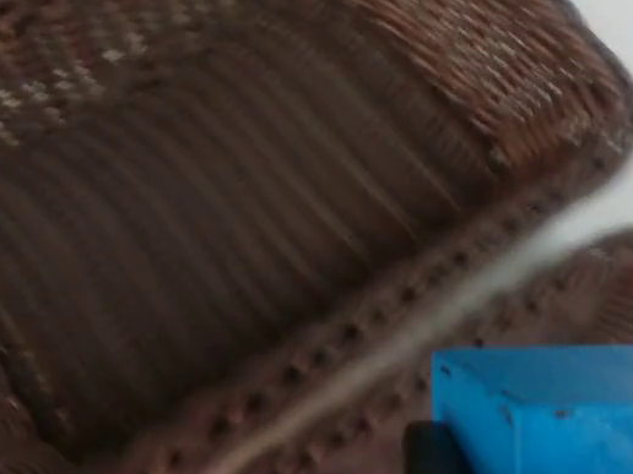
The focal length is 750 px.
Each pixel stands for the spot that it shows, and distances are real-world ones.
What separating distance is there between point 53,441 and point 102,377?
0.092 feet

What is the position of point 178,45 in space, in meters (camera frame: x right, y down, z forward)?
(-0.061, -0.084, 0.338)

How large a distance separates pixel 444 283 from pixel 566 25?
0.392 ft

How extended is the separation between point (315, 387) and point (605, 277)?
0.110 meters

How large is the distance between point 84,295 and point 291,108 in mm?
120

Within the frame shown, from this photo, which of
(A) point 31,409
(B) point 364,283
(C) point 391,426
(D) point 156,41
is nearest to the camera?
(C) point 391,426

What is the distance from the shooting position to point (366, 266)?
31.0 centimetres

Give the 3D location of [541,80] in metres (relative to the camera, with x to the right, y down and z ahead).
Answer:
(0.091, -0.064, 0.310)

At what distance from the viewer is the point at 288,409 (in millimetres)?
235

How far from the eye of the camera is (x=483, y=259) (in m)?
0.259

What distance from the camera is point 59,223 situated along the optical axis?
1.017 ft

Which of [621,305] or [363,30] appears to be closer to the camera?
[621,305]

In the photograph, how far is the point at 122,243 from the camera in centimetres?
30.8

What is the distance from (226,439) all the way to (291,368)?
3.0 cm

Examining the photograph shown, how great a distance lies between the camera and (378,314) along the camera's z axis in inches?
9.80

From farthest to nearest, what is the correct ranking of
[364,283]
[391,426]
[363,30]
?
[363,30] > [364,283] > [391,426]

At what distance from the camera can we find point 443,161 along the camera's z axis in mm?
332

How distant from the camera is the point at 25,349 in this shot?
0.288 m

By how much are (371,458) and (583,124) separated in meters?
0.152

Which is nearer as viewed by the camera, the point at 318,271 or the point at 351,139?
the point at 318,271

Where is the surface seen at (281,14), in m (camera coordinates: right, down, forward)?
(-0.016, -0.103, 0.355)

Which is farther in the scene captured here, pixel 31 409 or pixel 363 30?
pixel 363 30

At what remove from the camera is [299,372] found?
0.239 metres
